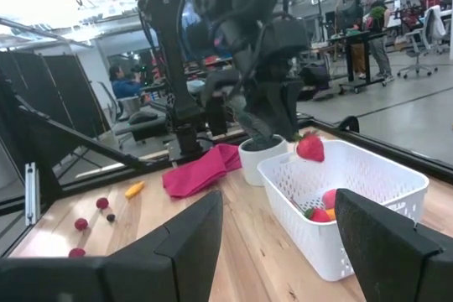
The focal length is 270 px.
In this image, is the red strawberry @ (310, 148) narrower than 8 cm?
yes
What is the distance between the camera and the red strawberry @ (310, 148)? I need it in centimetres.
roughly 31.5 cm
